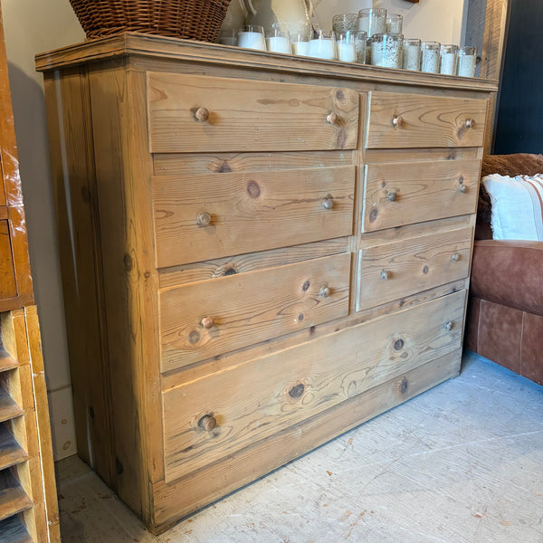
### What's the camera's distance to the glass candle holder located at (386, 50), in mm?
That's 2354 mm.

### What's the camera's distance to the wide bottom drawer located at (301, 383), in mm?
That's 2257 mm.

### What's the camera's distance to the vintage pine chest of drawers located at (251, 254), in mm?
That's 2051 mm.

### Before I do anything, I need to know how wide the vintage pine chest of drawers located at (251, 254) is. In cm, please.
Approximately 125.0 cm.

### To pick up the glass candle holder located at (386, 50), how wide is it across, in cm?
It measures about 8.7 cm.

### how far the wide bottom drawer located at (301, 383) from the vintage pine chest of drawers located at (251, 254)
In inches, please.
Around 16.9 in, point to point.

